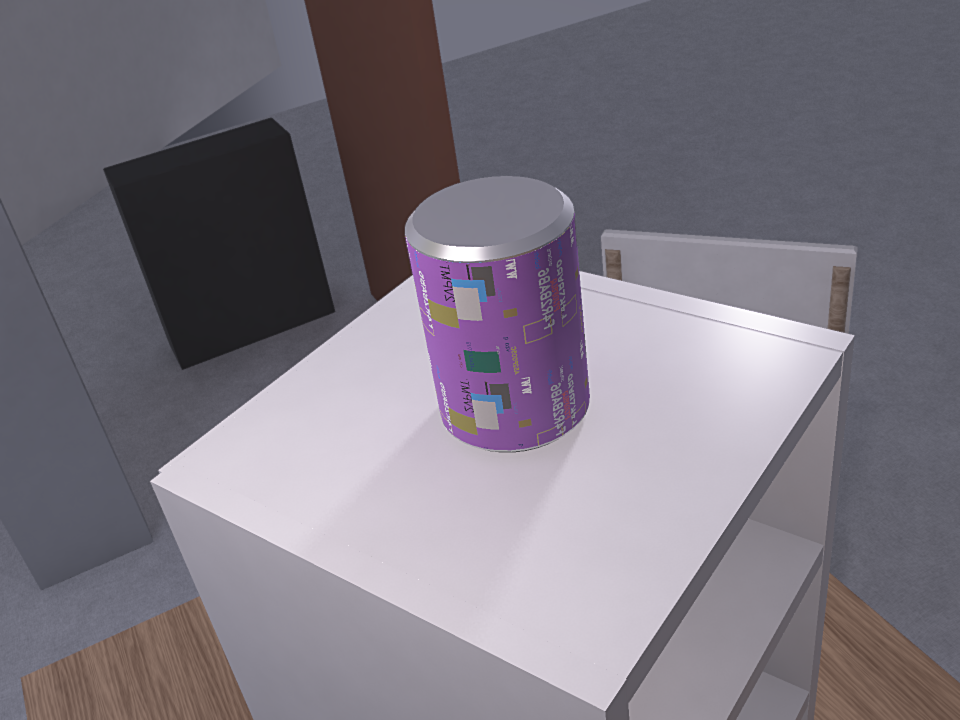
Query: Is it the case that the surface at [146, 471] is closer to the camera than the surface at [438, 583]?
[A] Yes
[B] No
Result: B
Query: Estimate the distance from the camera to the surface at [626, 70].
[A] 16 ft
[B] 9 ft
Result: A
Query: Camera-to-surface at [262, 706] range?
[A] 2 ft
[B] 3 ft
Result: A
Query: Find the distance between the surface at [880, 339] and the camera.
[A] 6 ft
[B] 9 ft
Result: B
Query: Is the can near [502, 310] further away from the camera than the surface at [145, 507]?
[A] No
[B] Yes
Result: A
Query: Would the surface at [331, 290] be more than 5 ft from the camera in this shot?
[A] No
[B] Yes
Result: B
